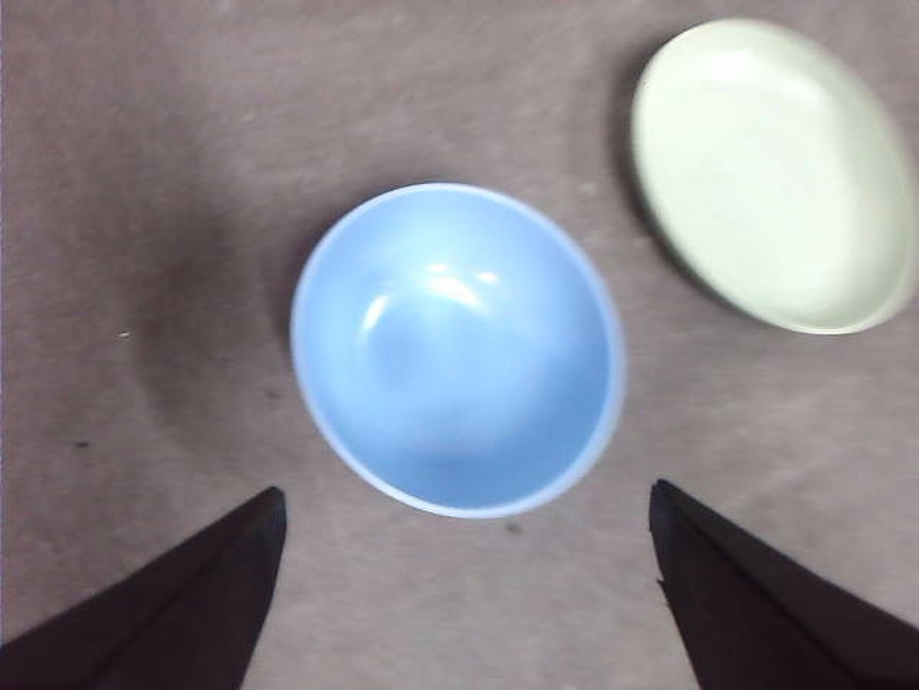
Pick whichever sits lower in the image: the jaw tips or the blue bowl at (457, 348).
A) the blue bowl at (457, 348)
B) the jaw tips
B) the jaw tips

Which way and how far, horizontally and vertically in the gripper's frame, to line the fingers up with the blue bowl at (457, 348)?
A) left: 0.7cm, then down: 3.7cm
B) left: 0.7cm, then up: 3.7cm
A) left: 0.7cm, then down: 3.7cm

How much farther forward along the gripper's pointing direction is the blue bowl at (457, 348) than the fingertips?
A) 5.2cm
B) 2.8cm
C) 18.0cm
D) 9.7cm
C) 18.0cm

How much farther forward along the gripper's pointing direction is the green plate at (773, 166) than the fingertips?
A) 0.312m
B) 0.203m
A) 0.312m

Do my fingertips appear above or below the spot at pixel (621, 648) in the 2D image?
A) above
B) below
A) above

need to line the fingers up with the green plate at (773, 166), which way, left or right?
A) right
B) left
A) right

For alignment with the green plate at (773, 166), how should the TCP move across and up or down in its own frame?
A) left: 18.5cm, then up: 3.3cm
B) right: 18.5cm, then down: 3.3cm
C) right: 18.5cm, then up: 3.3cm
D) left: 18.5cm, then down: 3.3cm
C) right: 18.5cm, then up: 3.3cm

